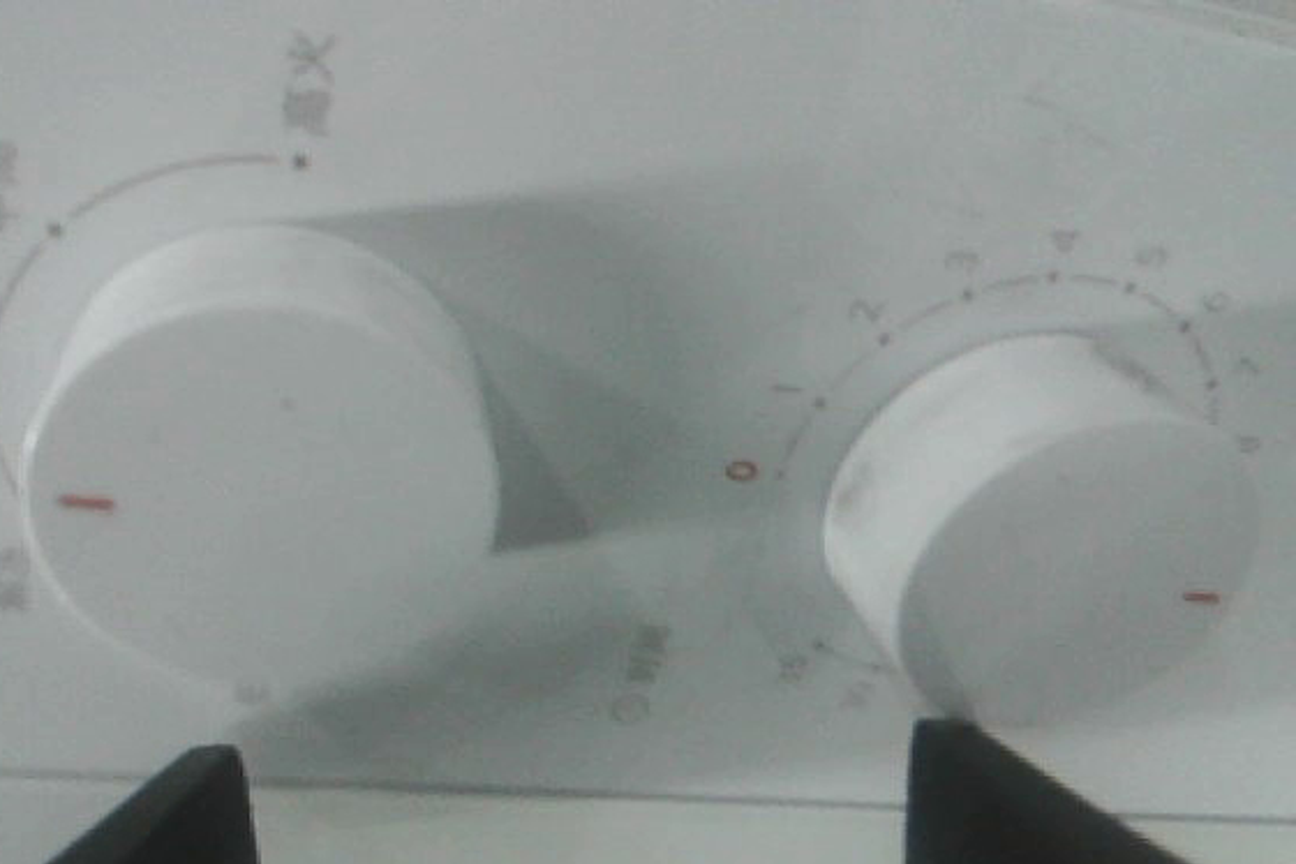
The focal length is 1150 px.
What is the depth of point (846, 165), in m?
0.10
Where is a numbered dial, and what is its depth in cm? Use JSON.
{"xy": [1043, 544], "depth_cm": 10.9}
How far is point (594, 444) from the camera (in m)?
0.11
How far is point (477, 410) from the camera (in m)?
0.09
